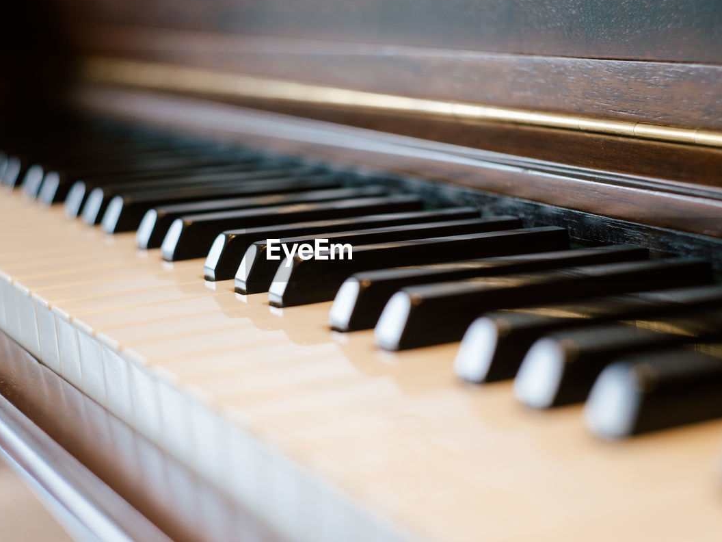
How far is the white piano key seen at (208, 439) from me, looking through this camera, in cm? 29.3
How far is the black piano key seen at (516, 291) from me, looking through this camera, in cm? 32.3
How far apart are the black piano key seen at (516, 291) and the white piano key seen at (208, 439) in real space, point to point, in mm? 79
